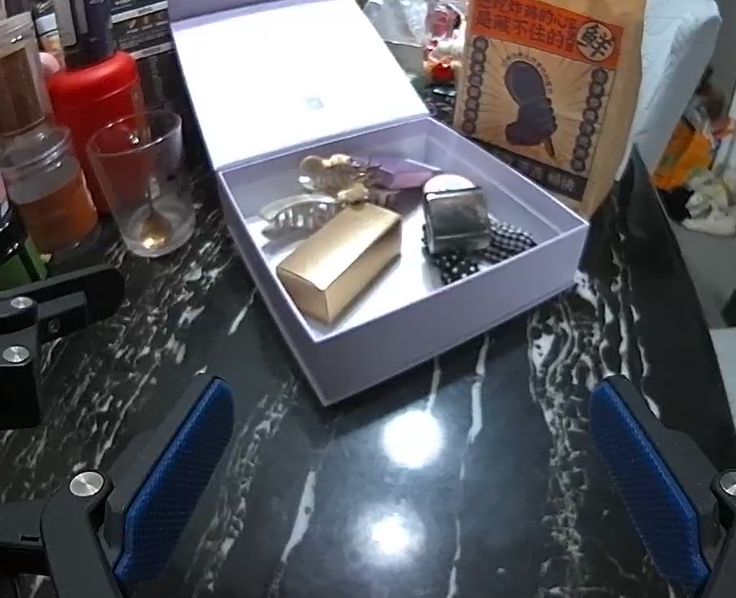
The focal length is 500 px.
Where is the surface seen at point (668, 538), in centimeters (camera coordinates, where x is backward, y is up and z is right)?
(-7.0, -4.5, 5.2)

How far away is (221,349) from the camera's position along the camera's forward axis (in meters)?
0.346

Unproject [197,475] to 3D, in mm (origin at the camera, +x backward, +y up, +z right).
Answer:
(-99, -39, -37)

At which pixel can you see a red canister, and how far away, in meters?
(95, 108), 0.393 meters

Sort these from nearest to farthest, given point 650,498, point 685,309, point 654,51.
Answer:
point 650,498 → point 685,309 → point 654,51

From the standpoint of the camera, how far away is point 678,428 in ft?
0.895

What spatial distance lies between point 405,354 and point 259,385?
0.099 meters

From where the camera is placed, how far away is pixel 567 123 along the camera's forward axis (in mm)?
381

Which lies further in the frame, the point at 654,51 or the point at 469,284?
the point at 654,51

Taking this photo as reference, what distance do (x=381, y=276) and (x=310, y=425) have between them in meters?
0.139

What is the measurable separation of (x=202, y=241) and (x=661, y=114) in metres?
0.627

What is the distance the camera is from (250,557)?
23.8 cm

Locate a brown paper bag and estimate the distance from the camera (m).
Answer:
(544, 75), 0.373 m

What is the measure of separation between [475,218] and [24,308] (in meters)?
0.312

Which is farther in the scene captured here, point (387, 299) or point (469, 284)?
point (387, 299)

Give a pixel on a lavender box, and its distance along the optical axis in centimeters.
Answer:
(342, 366), 29.3 centimeters

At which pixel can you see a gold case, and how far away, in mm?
(342,265), 342 mm

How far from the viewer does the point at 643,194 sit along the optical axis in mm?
468

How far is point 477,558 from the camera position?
0.764 feet

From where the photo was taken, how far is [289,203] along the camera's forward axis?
40.2cm

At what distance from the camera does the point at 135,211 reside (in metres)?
0.383

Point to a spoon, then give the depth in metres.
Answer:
[144,184], 0.367 metres
